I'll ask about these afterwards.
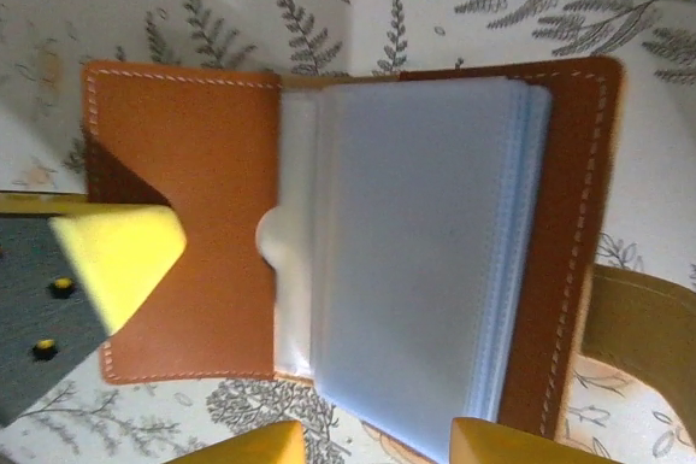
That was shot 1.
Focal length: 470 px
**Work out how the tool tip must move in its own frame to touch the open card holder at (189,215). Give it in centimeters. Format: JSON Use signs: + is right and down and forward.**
{"right_cm": -5.9, "down_cm": -2.3, "forward_cm": 7.3}

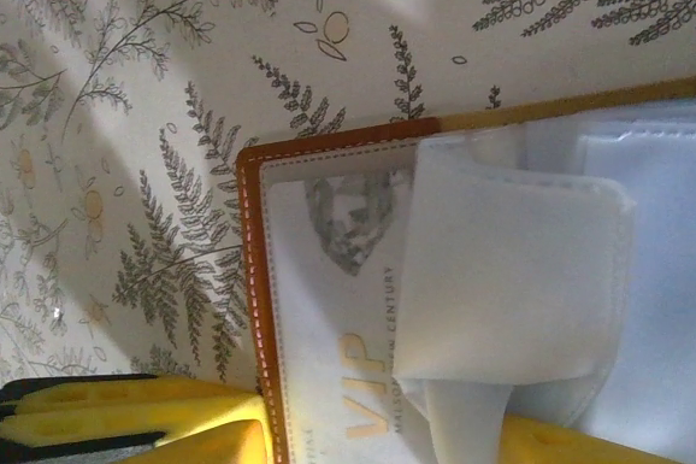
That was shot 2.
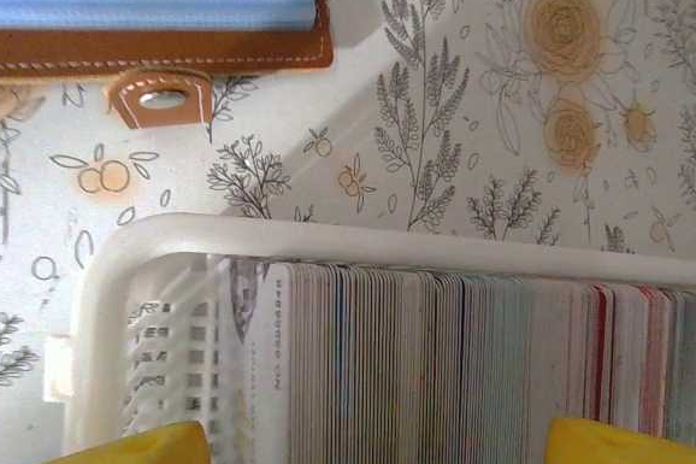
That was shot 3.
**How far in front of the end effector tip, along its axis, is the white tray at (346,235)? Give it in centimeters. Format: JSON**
{"estimate_cm": 4.1}

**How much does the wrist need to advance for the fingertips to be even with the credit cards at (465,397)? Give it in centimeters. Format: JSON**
{"estimate_cm": 2.0}

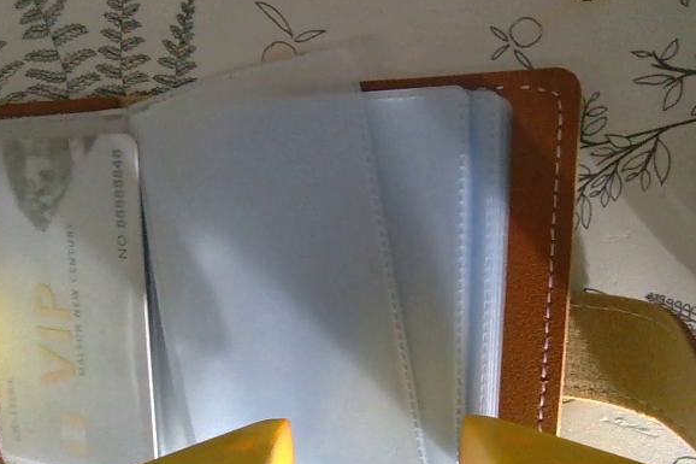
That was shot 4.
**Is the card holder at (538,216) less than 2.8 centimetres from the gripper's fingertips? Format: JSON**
{"estimate": false}

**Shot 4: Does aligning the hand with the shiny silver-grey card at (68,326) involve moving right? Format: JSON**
{"estimate": false}

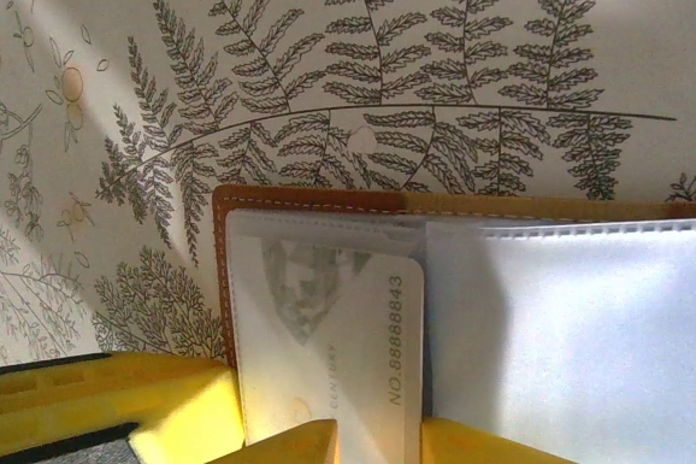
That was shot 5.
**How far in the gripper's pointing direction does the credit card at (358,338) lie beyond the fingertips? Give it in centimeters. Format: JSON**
{"estimate_cm": 1.1}

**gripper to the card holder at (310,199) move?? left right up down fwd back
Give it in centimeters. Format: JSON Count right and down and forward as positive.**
{"right_cm": -1.6, "down_cm": -3.8, "forward_cm": 3.9}

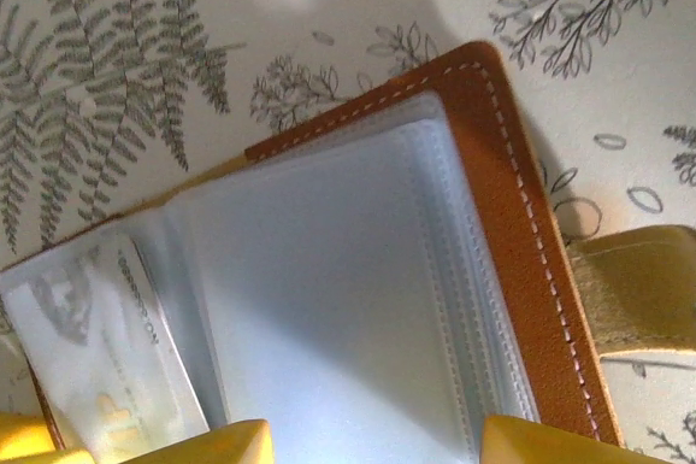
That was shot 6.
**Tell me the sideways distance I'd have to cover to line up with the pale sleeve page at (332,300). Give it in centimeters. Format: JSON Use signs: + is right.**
{"right_cm": -1.0}

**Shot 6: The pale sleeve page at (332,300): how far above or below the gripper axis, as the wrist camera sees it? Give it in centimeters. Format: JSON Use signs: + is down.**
{"down_cm": -2.0}

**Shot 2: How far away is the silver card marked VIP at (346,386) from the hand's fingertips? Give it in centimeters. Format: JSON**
{"estimate_cm": 2.3}

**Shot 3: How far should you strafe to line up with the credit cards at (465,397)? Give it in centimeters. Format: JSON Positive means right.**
{"right_cm": 2.2}

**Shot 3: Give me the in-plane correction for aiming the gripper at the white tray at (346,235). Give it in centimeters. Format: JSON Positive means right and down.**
{"right_cm": -0.7, "down_cm": -2.8}

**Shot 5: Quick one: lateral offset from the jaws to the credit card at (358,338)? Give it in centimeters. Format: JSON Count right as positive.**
{"right_cm": -0.4}

